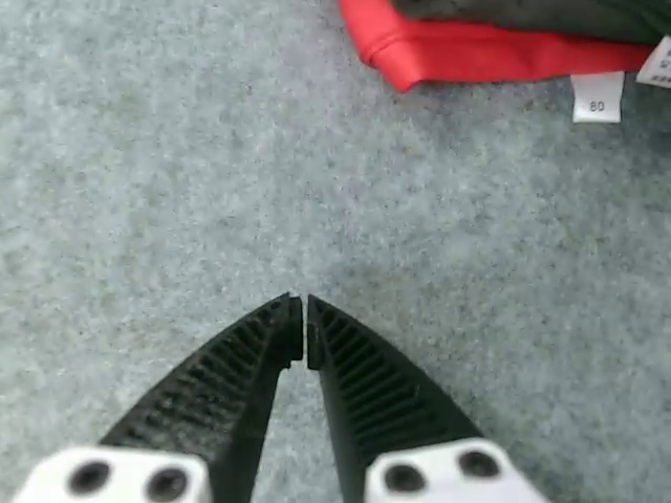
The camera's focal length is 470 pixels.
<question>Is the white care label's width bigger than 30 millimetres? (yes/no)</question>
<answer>No</answer>
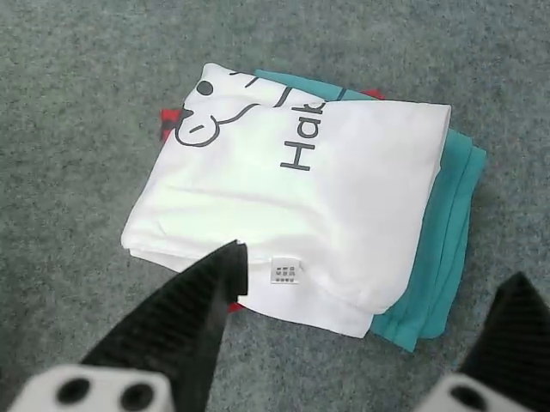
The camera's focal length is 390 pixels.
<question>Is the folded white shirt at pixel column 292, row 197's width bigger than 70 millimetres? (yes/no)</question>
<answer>Yes</answer>
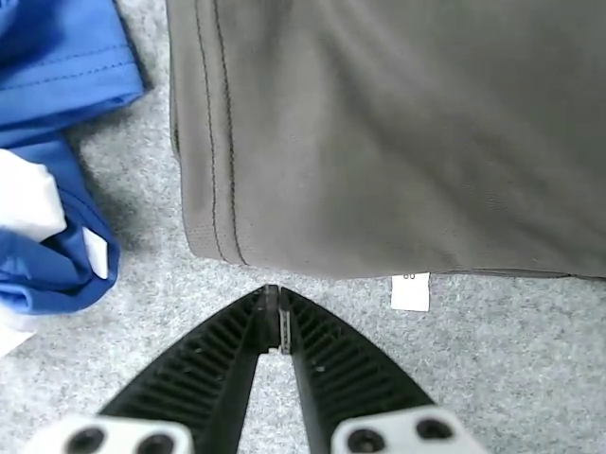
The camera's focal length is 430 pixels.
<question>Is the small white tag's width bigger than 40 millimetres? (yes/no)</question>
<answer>No</answer>
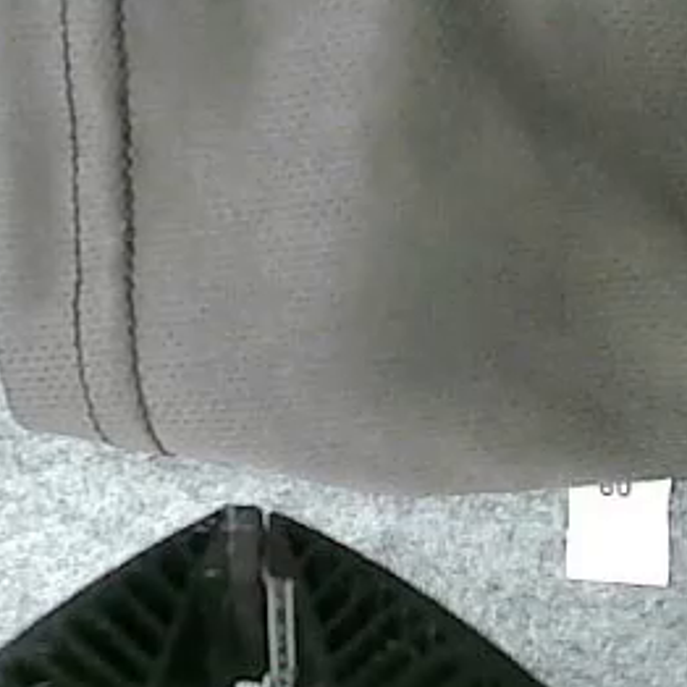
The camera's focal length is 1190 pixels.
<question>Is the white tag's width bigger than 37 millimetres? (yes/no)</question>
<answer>No</answer>
